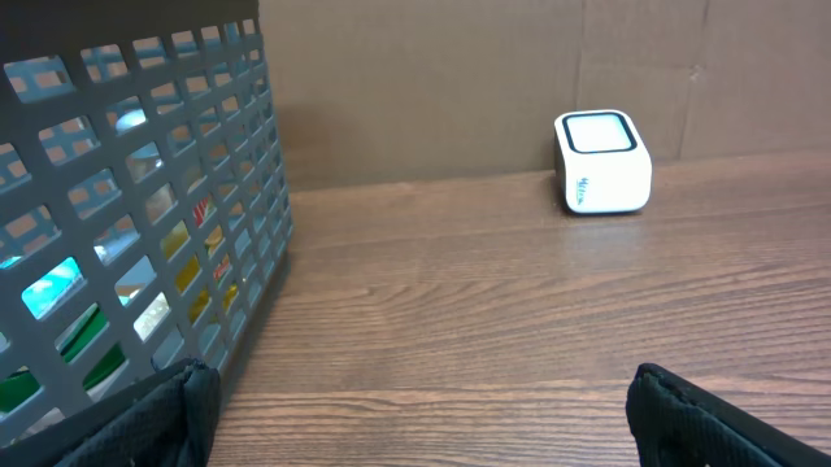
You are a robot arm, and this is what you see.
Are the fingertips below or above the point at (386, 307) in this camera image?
Below.
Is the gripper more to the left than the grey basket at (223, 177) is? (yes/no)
No.
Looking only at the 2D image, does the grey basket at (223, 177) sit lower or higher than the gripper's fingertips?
Higher.
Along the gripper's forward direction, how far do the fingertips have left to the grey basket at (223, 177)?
20.2 cm.
